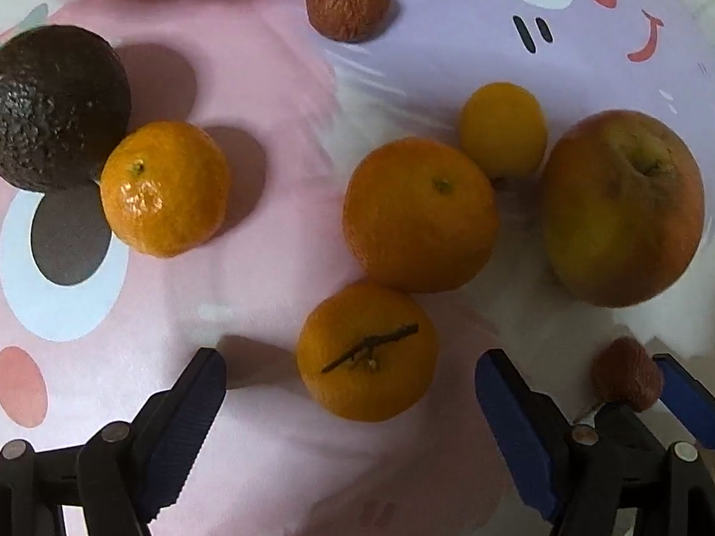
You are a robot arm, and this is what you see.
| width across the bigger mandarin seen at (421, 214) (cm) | 4 |
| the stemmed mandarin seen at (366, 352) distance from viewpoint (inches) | 4 |
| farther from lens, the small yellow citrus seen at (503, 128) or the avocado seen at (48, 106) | small yellow citrus |
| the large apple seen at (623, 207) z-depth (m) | 0.09 |
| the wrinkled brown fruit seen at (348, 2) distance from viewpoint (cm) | 11 |
